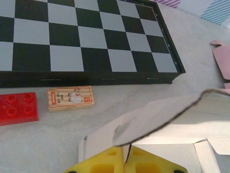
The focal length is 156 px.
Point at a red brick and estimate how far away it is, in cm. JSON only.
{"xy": [16, 108], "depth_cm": 17.5}
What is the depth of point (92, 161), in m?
0.07
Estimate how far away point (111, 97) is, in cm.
24.8
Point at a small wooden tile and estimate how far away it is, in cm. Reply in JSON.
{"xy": [71, 98], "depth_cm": 20.9}
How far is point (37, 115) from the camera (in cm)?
18.6
